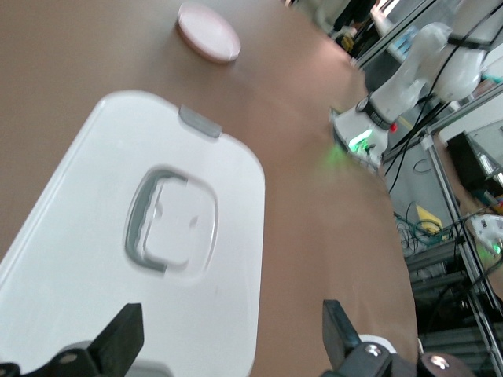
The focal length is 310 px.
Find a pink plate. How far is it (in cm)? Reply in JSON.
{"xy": [208, 32], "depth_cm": 82.8}
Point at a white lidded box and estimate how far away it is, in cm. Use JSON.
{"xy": [221, 260], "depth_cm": 34.8}
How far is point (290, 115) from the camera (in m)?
0.91
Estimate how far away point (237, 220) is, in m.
0.39
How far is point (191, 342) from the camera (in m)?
0.28
